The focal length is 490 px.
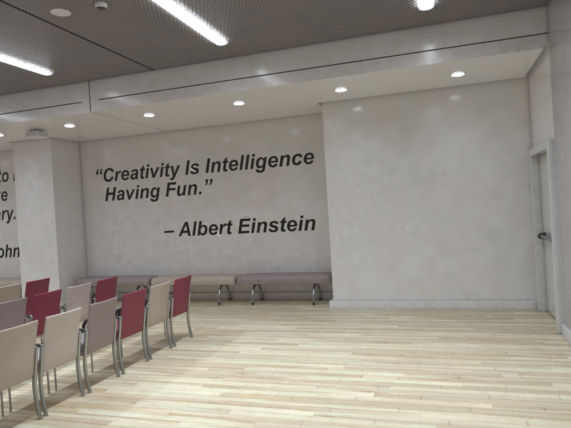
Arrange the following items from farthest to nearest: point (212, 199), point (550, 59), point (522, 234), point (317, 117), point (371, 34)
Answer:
point (212, 199) → point (317, 117) → point (522, 234) → point (371, 34) → point (550, 59)

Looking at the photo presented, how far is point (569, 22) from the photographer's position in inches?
199

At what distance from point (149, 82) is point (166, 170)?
292 cm

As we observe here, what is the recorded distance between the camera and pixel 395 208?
8.10 metres

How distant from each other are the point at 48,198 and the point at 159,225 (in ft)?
7.64

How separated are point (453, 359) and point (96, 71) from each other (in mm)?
6378

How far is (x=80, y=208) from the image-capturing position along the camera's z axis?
10905mm

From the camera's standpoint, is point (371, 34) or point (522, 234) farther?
point (522, 234)

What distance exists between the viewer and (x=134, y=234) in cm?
1060

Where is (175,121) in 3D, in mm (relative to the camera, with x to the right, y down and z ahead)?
(-2043, -1739, 9220)

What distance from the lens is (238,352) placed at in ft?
20.0

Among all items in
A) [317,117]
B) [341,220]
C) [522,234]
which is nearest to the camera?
[522,234]

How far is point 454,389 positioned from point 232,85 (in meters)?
5.02

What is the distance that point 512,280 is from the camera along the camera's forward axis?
24.9 ft

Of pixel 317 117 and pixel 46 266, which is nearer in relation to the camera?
pixel 317 117

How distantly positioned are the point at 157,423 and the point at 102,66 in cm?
532

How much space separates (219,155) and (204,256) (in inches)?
81.8

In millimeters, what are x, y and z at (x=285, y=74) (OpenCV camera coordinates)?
(4, -1977, 7003)

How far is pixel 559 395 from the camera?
423cm

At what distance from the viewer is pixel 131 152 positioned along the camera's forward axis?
34.7 ft

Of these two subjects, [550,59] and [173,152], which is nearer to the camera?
[550,59]

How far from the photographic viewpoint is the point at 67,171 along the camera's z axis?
10574mm

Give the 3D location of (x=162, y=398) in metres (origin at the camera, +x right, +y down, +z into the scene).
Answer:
(-1.17, 1.75, 4.71)
